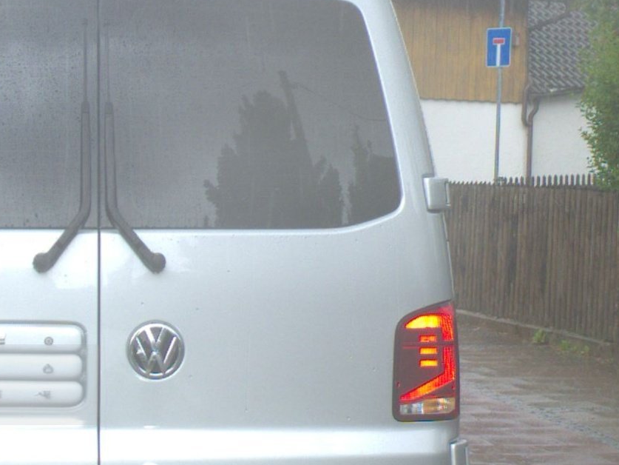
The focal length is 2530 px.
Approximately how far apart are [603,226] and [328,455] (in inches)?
461

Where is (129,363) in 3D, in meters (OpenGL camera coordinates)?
(-0.42, -0.31, -5.92)

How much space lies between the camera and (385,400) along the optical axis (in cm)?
599

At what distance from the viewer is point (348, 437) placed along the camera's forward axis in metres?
5.97

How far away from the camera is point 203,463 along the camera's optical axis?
5904 mm

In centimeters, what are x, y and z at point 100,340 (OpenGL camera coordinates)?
(-48, -25, -588)

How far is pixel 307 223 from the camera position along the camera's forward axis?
599 cm

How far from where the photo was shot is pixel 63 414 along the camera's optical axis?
587 cm

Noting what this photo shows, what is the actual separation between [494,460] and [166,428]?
0.77 m

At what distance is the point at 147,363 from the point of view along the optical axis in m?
5.89

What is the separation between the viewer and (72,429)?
19.5 ft

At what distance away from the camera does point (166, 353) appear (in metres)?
5.90

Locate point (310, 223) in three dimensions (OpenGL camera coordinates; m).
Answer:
(0.00, 0.02, -5.88)

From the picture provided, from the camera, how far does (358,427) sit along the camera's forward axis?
19.6ft
